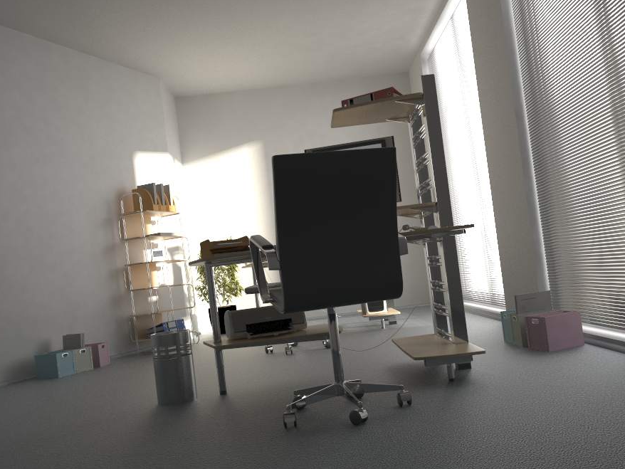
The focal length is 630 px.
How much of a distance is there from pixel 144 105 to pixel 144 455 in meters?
5.30

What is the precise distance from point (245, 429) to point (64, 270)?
12.2ft

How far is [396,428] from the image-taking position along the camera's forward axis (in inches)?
89.7

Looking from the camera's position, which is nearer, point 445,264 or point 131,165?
point 445,264

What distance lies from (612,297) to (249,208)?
17.1ft

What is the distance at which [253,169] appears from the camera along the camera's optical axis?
802 cm

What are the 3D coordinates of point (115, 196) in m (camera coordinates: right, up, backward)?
(-1.98, 0.38, -6.38)

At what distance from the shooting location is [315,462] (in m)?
1.99

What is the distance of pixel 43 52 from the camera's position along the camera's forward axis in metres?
5.82

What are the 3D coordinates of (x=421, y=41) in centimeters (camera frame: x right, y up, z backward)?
(122, 214, -705)

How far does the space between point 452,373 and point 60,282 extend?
12.9 ft

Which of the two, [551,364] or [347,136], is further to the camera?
[347,136]

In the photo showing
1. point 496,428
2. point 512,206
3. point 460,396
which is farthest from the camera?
point 512,206

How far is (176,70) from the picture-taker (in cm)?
708

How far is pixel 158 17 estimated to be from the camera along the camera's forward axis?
18.5 ft

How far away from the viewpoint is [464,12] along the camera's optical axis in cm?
565

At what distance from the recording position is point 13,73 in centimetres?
550

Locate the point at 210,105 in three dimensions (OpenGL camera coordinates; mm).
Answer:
(-1295, 1633, -8071)

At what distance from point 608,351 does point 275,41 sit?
15.1 ft

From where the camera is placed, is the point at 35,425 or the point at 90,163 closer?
the point at 35,425

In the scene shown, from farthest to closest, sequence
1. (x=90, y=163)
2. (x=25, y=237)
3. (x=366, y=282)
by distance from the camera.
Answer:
(x=90, y=163) → (x=25, y=237) → (x=366, y=282)

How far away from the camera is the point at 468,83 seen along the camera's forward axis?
5.76 m

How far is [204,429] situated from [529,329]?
2.01 metres
